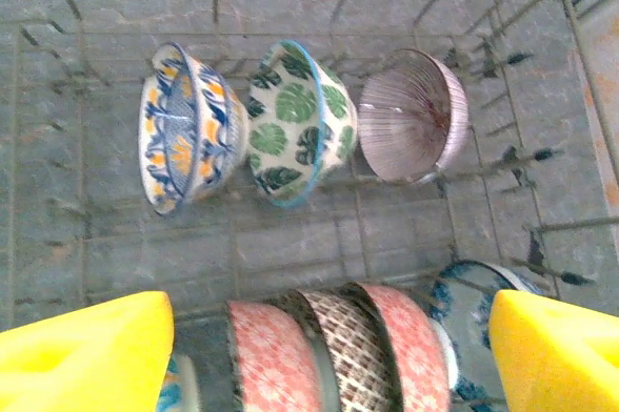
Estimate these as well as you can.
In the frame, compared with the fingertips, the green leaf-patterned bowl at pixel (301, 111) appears higher.
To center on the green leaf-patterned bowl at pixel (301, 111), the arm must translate left.
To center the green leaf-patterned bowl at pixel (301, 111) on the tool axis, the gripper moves 1 inch to the left and 2 inches down.
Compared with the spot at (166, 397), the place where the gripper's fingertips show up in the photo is higher.
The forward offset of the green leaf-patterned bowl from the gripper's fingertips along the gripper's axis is 10 inches.
